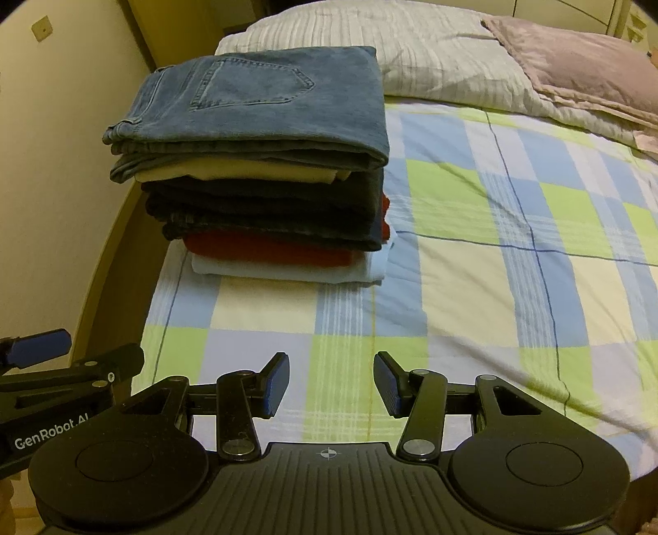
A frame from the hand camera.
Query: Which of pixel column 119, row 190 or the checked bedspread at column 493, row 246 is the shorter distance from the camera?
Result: That's the checked bedspread at column 493, row 246.
